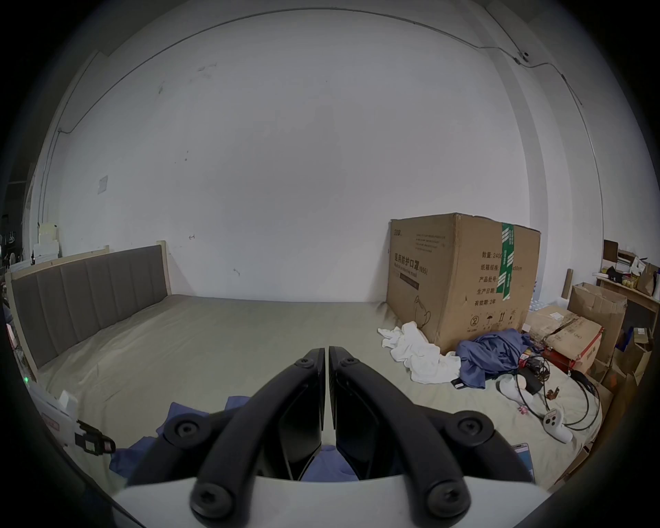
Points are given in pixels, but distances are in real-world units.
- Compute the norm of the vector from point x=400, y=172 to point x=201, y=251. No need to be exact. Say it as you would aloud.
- one hundred thirty-five centimetres
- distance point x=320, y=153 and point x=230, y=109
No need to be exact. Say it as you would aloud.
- seventy-four centimetres
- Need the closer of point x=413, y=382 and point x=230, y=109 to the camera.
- point x=413, y=382
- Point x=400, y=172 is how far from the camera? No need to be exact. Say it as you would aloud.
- one hundred four centimetres
